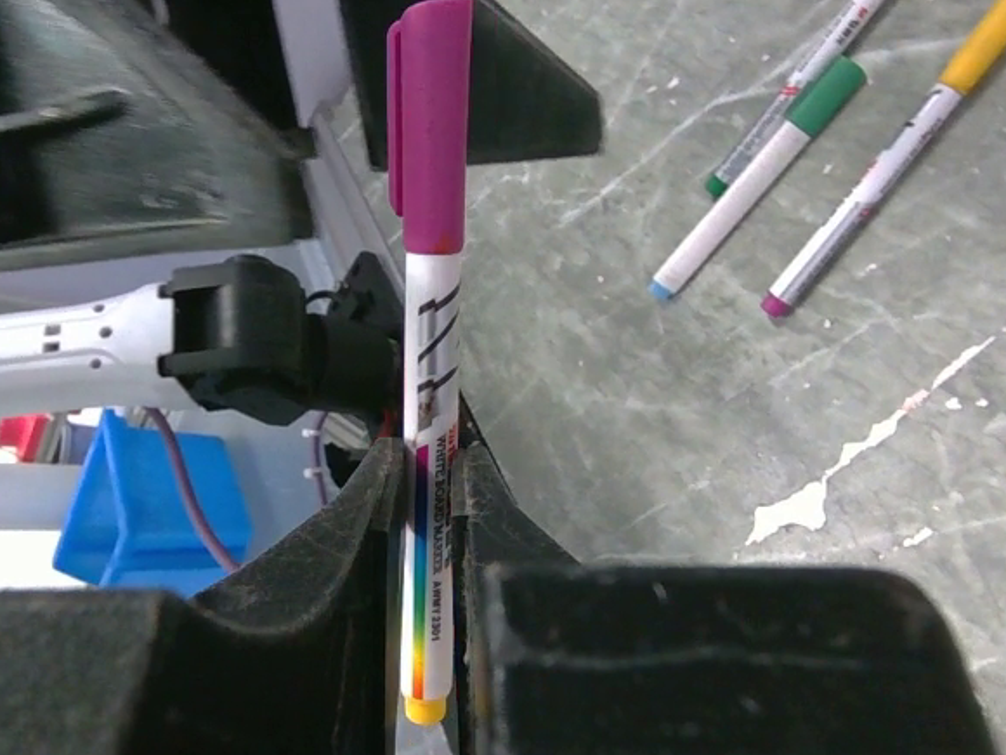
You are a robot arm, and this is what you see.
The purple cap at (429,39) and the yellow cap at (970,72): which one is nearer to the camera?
The purple cap.
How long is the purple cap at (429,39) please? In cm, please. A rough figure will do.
Approximately 4 centimetres.
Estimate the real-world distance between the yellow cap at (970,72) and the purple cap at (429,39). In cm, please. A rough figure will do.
Approximately 23 centimetres.
